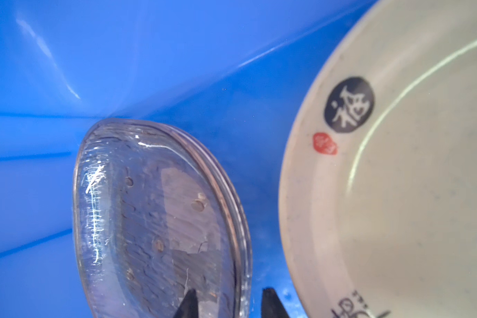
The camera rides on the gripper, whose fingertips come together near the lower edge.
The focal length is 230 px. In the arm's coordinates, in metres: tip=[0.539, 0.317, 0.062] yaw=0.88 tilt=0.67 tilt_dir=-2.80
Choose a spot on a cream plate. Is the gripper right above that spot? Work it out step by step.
Cream plate: at (420, 181)
Where the gripper would land: (237, 290)
Error right in the picture: about 0.059 m
Error up in the picture: about 0.048 m
Picture right, in the arm's axes = (cos(yaw), sin(yaw)) = (cos(0.88), sin(0.88)) = (0.637, 0.771)
Picture up, in the arm's axes = (-sin(yaw), cos(yaw)) = (-0.771, 0.637)
Move = error right * picture right + error up * picture up = 0.059 * (0.637, 0.771) + 0.048 * (-0.771, 0.637) = (0.001, 0.076) m
Goal = tip + move = (0.539, 0.317) + (0.001, 0.076) = (0.540, 0.393) m
Length of the move = sqrt(0.001^2 + 0.076^2) = 0.076 m
Lined up (within 0.02 m)? 0.076 >= 0.02, so no
